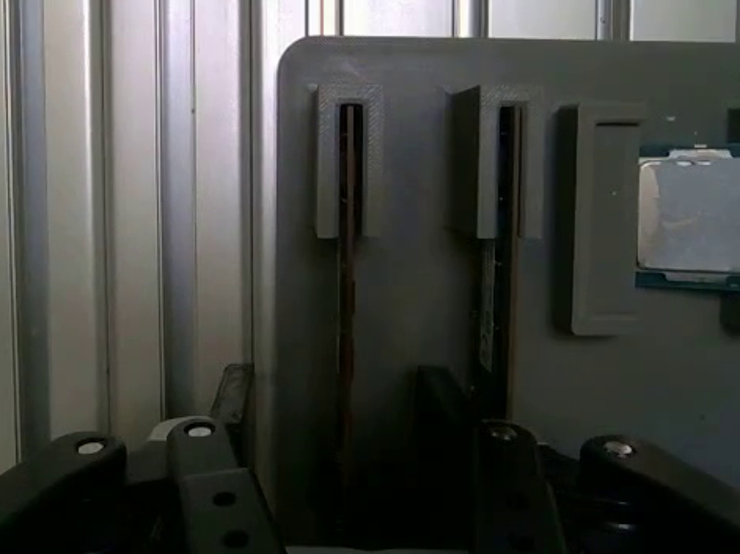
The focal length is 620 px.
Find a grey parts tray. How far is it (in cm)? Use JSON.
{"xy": [688, 372], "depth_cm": 16.5}
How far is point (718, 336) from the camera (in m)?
0.165
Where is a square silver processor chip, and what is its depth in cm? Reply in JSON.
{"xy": [706, 200], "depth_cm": 15.4}
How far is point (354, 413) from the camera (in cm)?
16.4
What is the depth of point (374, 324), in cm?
16.3
